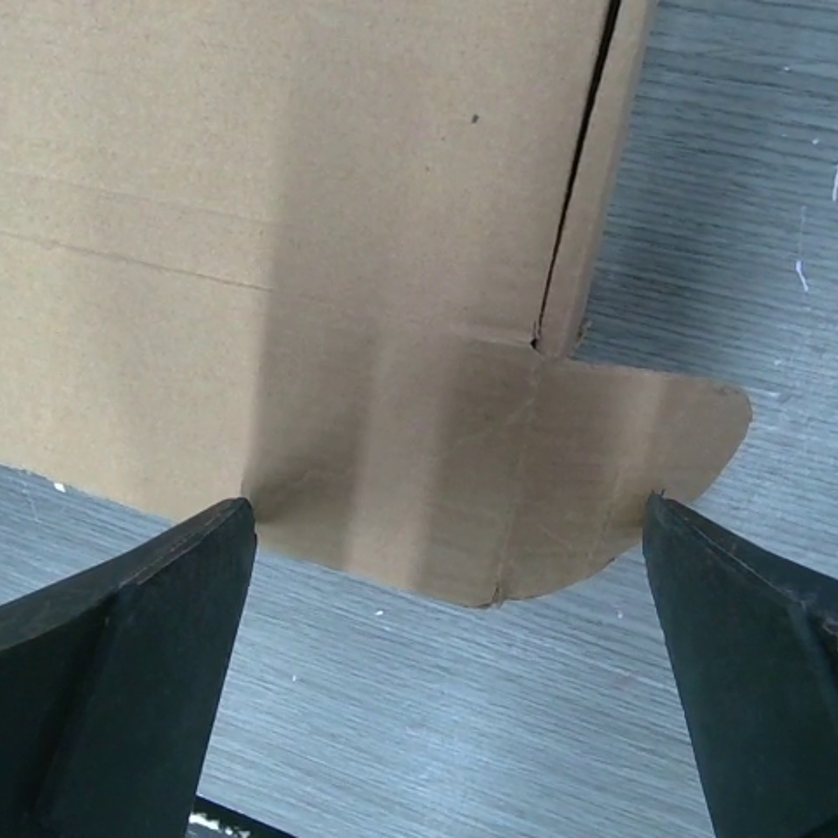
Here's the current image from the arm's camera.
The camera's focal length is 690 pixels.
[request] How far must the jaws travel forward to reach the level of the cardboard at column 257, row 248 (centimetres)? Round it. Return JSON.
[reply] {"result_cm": 3}
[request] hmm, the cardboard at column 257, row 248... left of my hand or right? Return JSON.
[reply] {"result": "left"}
